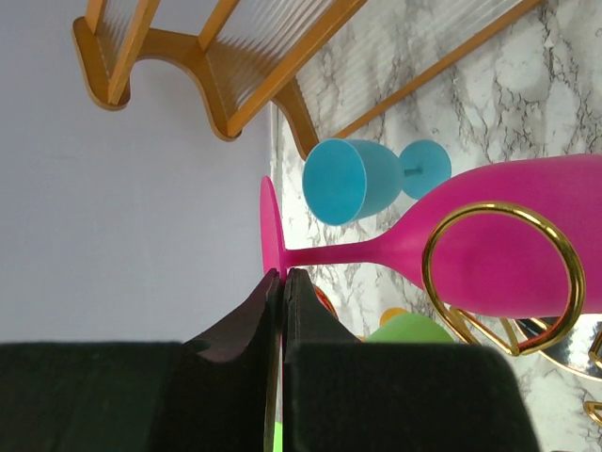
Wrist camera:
What's the depth of the point at <119, 80> in this frame?
Answer: From the viewpoint of this photo, the point at <119, 80> is 363mm away.
If I drew a straight line from the point at <37, 71> to the point at <399, 324>, how long would it be?
Answer: Taking depth into account, the point at <37, 71> and the point at <399, 324> are 498mm apart.
Is the point at <453, 270> less than 270mm away from where the picture was taken? Write 1 for yes and 0 for no.
Answer: 1
Tell me the distance from the camera to the point at <37, 71>.
Answer: Seen from the camera, the point at <37, 71> lies at a depth of 433mm.
Tell me the distance from the viewpoint to the point at <191, 282>.
Answer: The point at <191, 282> is at a depth of 637mm.
